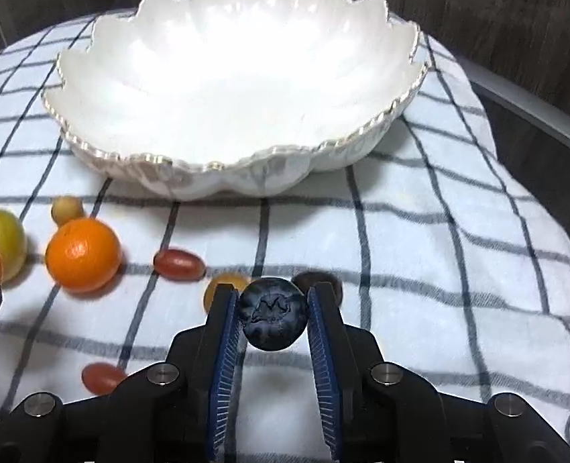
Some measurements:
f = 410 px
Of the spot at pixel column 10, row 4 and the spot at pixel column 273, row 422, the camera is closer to the spot at pixel column 273, row 422.
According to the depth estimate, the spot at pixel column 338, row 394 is 0.074 m from the camera.
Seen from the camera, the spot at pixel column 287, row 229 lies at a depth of 0.255 m.
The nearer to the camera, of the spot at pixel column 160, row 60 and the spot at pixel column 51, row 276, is the spot at pixel column 51, row 276.
